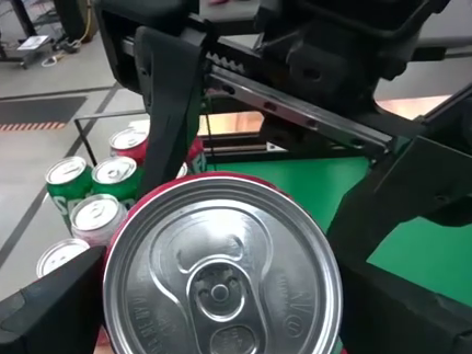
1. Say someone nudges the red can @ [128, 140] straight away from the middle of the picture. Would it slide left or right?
Left
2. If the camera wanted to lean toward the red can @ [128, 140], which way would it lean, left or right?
Left
